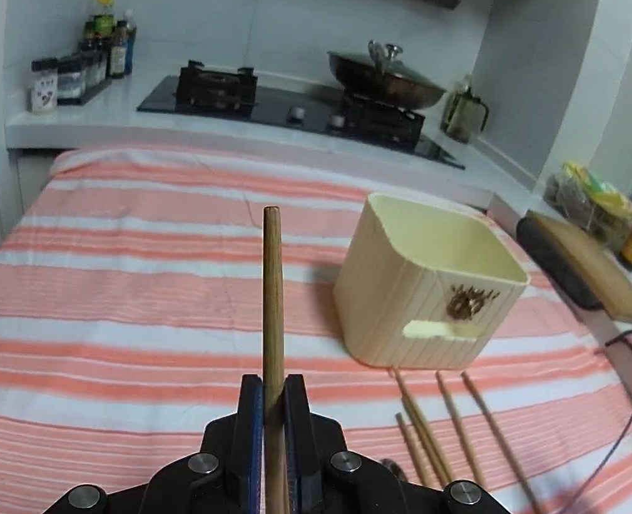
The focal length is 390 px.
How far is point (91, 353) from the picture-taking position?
0.912 ft

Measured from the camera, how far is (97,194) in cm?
48.3

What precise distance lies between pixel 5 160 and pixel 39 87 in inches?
5.99

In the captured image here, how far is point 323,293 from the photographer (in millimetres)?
435

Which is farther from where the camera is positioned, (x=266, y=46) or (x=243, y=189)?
(x=266, y=46)

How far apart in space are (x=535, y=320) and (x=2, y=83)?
96.3 centimetres

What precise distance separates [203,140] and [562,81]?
37.28 inches

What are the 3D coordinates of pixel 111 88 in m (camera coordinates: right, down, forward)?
(-0.485, -0.428, 0.790)

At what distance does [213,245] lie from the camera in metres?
0.453

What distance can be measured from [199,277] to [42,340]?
0.586ft

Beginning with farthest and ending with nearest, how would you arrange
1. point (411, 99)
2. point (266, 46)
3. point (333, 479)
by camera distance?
point (266, 46) → point (411, 99) → point (333, 479)

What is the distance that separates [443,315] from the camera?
0.332 metres

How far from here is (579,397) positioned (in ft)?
1.325

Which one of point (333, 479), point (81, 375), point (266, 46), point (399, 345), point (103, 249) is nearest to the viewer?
point (333, 479)

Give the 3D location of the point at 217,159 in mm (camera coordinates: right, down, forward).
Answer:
(-159, -162, 609)

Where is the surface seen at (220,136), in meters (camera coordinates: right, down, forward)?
(-0.160, -0.210, 0.632)

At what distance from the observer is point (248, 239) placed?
479 mm

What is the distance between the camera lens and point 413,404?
32.9cm

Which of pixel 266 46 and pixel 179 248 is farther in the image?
pixel 266 46

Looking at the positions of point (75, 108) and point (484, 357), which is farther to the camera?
point (75, 108)

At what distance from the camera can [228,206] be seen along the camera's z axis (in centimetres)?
54.0

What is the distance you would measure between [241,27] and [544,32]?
918mm

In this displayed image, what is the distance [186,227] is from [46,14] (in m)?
0.633
